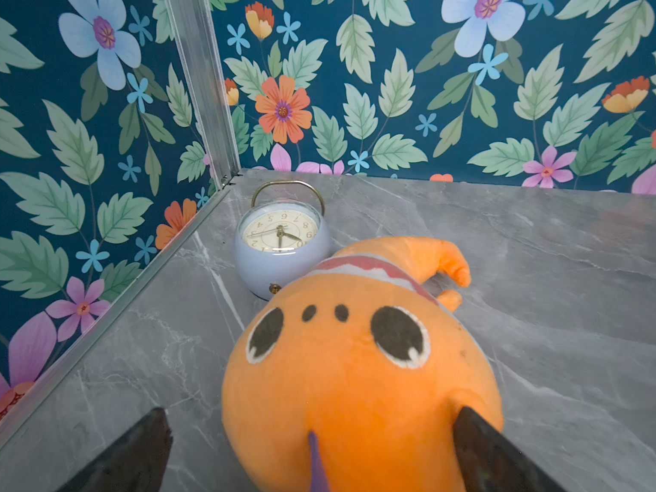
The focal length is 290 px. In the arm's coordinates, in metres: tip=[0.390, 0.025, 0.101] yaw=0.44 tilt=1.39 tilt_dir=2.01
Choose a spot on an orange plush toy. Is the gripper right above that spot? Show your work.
Orange plush toy: at (359, 379)
Going straight down, the gripper lands at: (317, 421)
Offset right in the image ≈ 0.015 m
Offset up in the image ≈ 0.008 m
Image right, in the arm's axes = (cos(yaw), sin(yaw)) = (cos(0.44), sin(0.44)) = (0.905, 0.426)
Image up, in the arm's axes = (-sin(yaw), cos(yaw)) = (-0.426, 0.905)
Move = offset right × image right + offset up × image up = 0.015 × (0.905, 0.426) + 0.008 × (-0.426, 0.905) = (0.010, 0.014) m
New position = tip + move = (0.390, 0.025) + (0.010, 0.014) = (0.400, 0.039) m
Length of the move = √(0.010² + 0.014²) = 0.017 m
Lined up (within 0.02 m)? 0.017 < 0.02, so yes
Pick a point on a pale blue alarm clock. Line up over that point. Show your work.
Pale blue alarm clock: at (282, 248)
Going straight down, the gripper lands at: (317, 421)
Offset right in the image ≈ -0.031 m
Offset up in the image ≈ 0.150 m
Image right, in the arm's axes = (cos(yaw), sin(yaw)) = (cos(0.44), sin(0.44)) = (0.905, 0.426)
Image up, in the arm's axes = (-sin(yaw), cos(yaw)) = (-0.426, 0.905)
Move = offset right × image right + offset up × image up = -0.031 × (0.905, 0.426) + 0.150 × (-0.426, 0.905) = (-0.092, 0.123) m
New position = tip + move = (0.390, 0.025) + (-0.092, 0.123) = (0.298, 0.148) m
Length of the move = √((-0.092)² + 0.123²) = 0.154 m
Already lined up (within 0.02 m)? 0.154 ≥ 0.02, so no
